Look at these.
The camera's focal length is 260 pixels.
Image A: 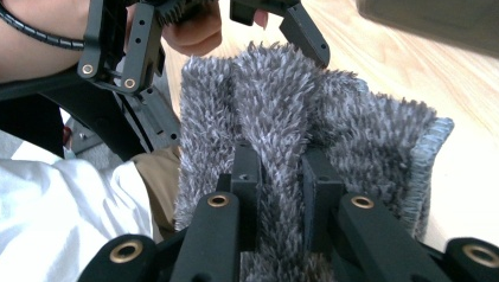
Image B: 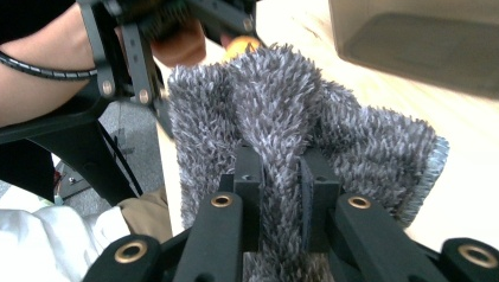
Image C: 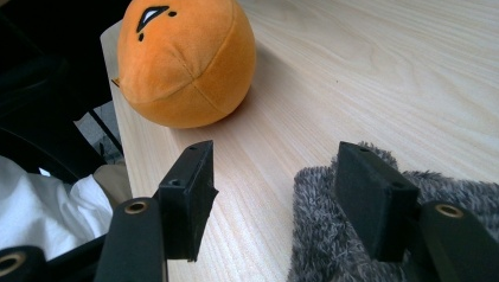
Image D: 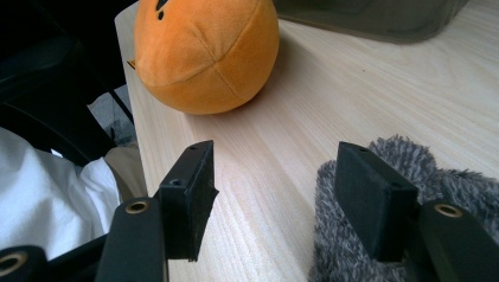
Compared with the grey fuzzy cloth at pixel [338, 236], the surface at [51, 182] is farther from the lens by 18.6 cm.
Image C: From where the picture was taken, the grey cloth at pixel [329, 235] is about 13.2 cm away.
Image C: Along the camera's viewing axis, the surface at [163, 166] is 23.7 cm out.
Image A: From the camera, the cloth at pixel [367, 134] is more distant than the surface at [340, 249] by 2.4 cm.
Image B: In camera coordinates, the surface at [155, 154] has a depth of 132.0 cm.
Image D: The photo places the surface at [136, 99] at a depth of 30.6 cm.
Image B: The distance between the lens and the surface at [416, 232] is 18.7 cm.
